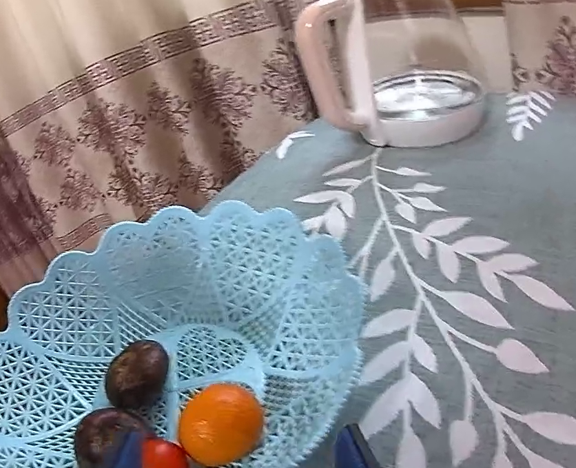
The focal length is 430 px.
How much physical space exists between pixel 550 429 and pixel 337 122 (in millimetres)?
322

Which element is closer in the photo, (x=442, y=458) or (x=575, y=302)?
(x=442, y=458)

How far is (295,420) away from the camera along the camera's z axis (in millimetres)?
176

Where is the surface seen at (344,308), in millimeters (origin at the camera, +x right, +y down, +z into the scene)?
(26, 33, 190)

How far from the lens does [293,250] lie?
0.242 meters

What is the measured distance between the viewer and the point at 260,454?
0.545ft

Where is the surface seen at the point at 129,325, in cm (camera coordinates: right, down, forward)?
(-10.4, 5.8, 26.1)

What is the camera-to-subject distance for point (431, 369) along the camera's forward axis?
194 millimetres

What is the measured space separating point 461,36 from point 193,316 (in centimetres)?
38.6

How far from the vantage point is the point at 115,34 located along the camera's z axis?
68.8 cm

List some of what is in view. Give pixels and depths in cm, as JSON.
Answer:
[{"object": "blue basket", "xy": [312, 285], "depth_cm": 22.4}]

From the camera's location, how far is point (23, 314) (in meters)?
0.227

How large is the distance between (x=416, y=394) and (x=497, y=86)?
20.02 inches

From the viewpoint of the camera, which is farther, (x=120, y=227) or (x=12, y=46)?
(x=12, y=46)

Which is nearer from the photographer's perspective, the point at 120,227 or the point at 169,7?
the point at 120,227

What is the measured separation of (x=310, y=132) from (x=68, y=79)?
684 millimetres

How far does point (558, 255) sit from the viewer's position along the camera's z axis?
233 mm

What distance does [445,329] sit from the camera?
0.214 m
